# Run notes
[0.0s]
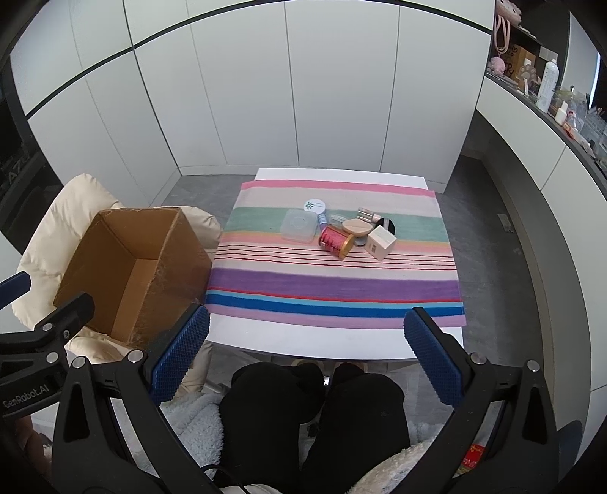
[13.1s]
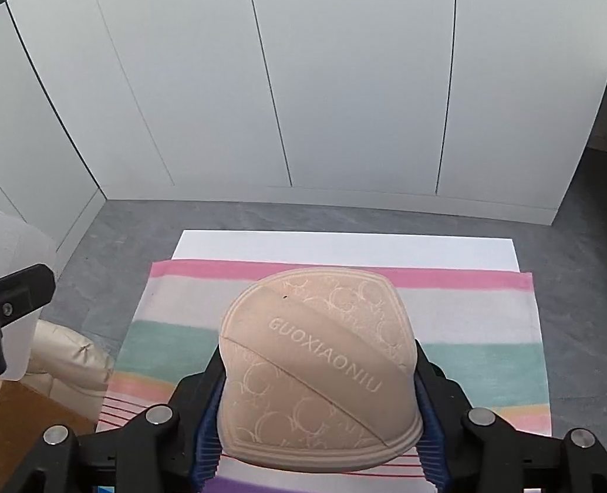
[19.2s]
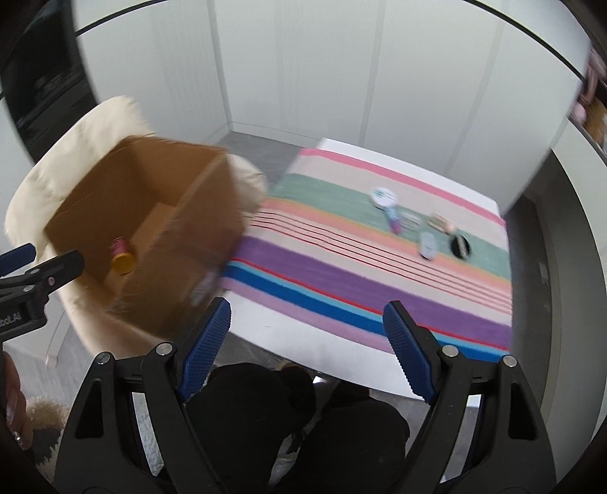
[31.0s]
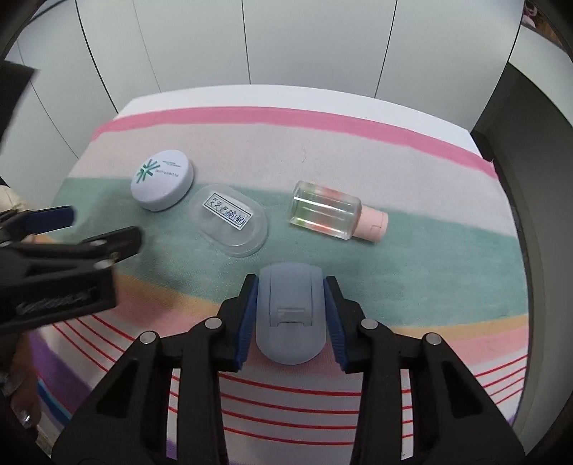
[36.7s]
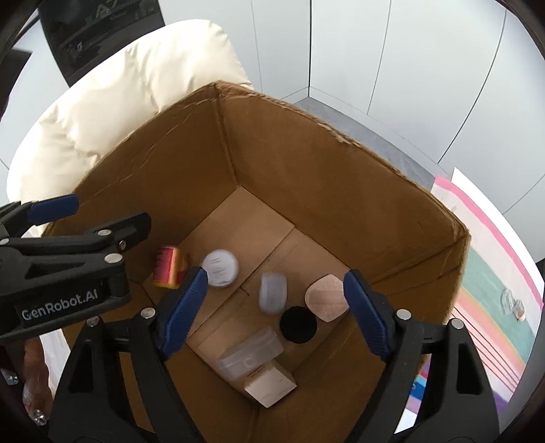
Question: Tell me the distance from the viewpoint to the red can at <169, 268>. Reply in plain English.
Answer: Seen from the camera, the red can at <169, 268> lies at a depth of 10.4 inches.

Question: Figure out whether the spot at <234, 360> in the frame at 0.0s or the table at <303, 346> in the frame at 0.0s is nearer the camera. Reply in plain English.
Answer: When the table at <303, 346> in the frame at 0.0s and the spot at <234, 360> in the frame at 0.0s are compared by distance to the camera, the closer is the table at <303, 346> in the frame at 0.0s.

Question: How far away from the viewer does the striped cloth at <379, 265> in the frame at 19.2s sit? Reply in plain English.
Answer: The striped cloth at <379, 265> in the frame at 19.2s has a depth from the camera of 15.9 inches.

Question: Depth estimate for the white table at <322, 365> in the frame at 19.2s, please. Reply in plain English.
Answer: The z-distance from the camera to the white table at <322, 365> in the frame at 19.2s is 12.4 inches.

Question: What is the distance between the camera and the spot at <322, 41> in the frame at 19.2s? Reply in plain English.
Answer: The range from the camera to the spot at <322, 41> in the frame at 19.2s is 29.7 inches.

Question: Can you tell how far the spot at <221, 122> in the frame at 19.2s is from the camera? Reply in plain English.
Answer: The spot at <221, 122> in the frame at 19.2s sits 52.2 inches from the camera.

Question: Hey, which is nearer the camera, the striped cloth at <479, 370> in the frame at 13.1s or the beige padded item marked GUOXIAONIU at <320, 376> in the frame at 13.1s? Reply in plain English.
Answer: The nearer to the camera, of the striped cloth at <479, 370> in the frame at 13.1s and the beige padded item marked GUOXIAONIU at <320, 376> in the frame at 13.1s, is the beige padded item marked GUOXIAONIU.

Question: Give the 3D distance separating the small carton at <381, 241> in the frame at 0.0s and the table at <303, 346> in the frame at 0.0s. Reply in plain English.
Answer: The segment joining the small carton at <381, 241> in the frame at 0.0s and the table at <303, 346> in the frame at 0.0s has a length of 10.5 inches.

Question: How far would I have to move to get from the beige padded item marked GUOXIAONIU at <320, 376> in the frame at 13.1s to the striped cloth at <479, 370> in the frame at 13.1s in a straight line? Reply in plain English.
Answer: Taking depth into account, the beige padded item marked GUOXIAONIU at <320, 376> in the frame at 13.1s and the striped cloth at <479, 370> in the frame at 13.1s are 15.0 inches apart.

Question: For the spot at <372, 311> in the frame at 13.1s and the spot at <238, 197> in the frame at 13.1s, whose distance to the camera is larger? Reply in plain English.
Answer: Between the spot at <238, 197> in the frame at 13.1s and the spot at <372, 311> in the frame at 13.1s, the one that lies farther from the camera is the spot at <238, 197> in the frame at 13.1s.

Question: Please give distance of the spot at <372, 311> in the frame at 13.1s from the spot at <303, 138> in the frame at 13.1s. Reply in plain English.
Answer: As the crow flies, the spot at <372, 311> in the frame at 13.1s to the spot at <303, 138> in the frame at 13.1s is 38.8 inches.

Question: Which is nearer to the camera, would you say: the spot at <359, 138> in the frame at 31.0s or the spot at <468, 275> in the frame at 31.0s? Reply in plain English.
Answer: For the spot at <359, 138> in the frame at 31.0s versus the spot at <468, 275> in the frame at 31.0s, closer to the camera is the spot at <468, 275> in the frame at 31.0s.

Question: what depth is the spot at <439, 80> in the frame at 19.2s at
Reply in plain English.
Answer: The spot at <439, 80> in the frame at 19.2s sits 26.5 inches from the camera.

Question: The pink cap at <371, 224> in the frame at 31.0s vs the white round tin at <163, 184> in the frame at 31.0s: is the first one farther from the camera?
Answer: no

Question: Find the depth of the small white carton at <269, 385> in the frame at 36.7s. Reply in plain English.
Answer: The small white carton at <269, 385> in the frame at 36.7s sits 7.7 inches from the camera.

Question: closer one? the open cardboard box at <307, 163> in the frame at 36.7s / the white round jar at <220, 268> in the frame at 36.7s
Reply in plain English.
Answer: Depth-wise, of the open cardboard box at <307, 163> in the frame at 36.7s and the white round jar at <220, 268> in the frame at 36.7s, the nearer is the open cardboard box.

